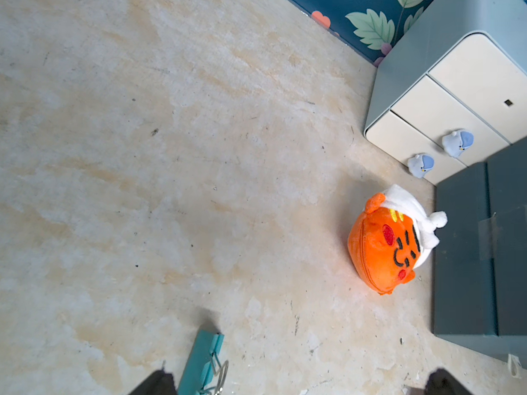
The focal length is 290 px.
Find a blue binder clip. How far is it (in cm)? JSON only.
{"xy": [203, 367], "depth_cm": 21.2}
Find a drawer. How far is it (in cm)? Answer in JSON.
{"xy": [425, 107], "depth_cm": 33.0}
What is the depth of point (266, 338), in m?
0.26
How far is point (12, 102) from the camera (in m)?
0.22
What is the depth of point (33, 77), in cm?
23.6
